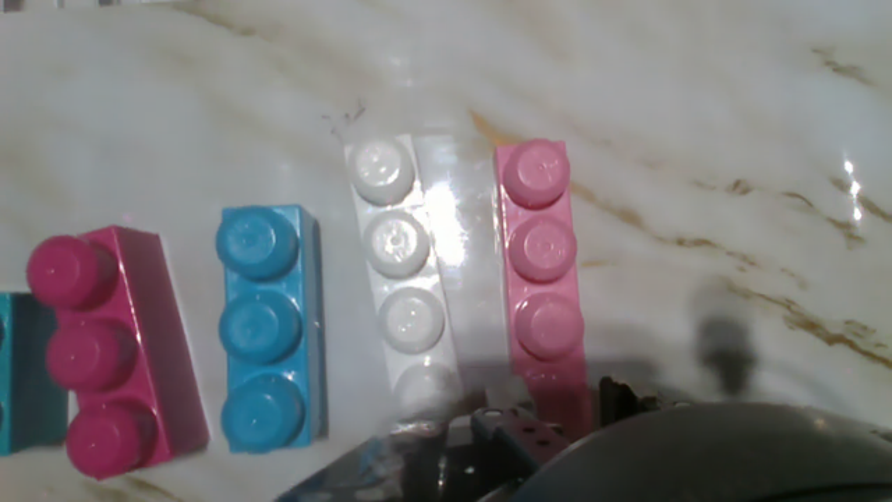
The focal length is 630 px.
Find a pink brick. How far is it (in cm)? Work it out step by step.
Location: (98, 272)
Edges: (88, 233), (143, 466)
Size in pixels = √((143 - 88)² + (466 - 233)²) = 239 px
True size ≈ 9.3 cm
Distance from the camera = focal length · true size / size in pixels = 630 · 9.3 / 239 = 24.5 cm
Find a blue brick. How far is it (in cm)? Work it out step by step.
Location: (268, 236)
Edges: (267, 206), (275, 448)
Size in pixels = √((275 - 267)² + (448 - 206)²) = 242 px
True size ≈ 8.9 cm
Distance from the camera = focal length · true size / size in pixels = 630 · 8.9 / 242 = 23.2 cm
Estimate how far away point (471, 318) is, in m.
0.290
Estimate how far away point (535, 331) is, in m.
0.252
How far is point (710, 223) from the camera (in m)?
0.295
